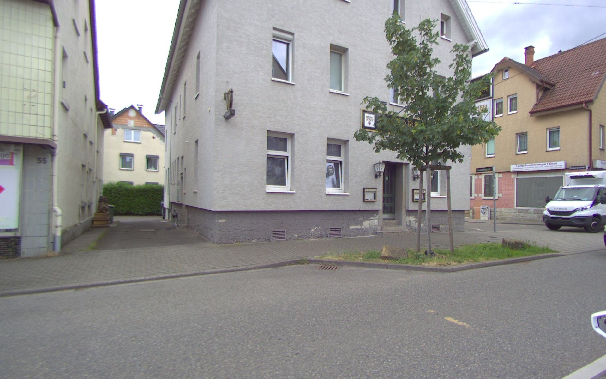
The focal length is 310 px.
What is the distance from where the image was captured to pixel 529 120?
73.2ft

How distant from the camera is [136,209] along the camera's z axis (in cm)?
3206

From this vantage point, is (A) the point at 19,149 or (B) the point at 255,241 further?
(B) the point at 255,241

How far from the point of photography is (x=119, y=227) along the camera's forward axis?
14.4 m

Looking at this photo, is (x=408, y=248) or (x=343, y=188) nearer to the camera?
(x=408, y=248)

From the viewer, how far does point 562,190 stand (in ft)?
54.8

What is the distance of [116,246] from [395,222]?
31.8 feet

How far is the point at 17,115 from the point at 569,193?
887 inches

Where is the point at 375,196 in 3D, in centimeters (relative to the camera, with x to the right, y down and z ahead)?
(271, 25, 1160)

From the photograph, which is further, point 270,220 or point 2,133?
point 270,220

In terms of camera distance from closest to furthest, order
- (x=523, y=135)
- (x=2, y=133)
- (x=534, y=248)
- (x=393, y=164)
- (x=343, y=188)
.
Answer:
(x=2, y=133) < (x=534, y=248) < (x=343, y=188) < (x=393, y=164) < (x=523, y=135)

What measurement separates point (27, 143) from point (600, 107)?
29.9 meters

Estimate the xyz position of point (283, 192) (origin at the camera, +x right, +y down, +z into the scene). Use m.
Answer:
(-0.61, 0.09, 9.83)

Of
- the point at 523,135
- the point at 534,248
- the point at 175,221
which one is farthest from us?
the point at 523,135

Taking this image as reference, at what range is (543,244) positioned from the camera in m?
9.17

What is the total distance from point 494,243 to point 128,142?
1401 inches

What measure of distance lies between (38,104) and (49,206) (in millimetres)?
2291

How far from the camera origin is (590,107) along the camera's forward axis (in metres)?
20.1

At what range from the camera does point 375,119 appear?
8402 millimetres

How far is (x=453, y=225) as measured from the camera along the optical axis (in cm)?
1387

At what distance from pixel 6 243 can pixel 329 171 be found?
8838 mm

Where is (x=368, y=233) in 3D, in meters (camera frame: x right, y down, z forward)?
(2.38, 1.56, 11.29)

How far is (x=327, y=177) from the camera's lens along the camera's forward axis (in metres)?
11.0
